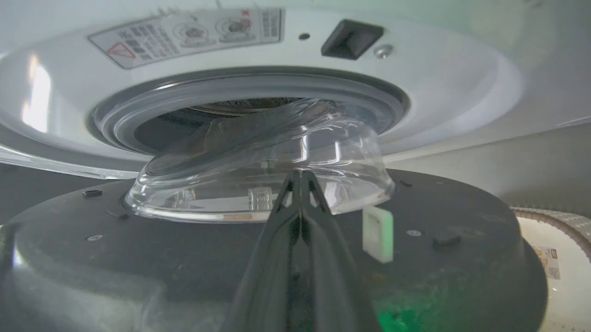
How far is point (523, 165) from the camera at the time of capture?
16.03 inches

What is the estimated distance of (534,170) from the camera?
0.39 metres

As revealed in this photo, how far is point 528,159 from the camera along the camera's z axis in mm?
398

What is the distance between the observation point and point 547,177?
14.72 inches
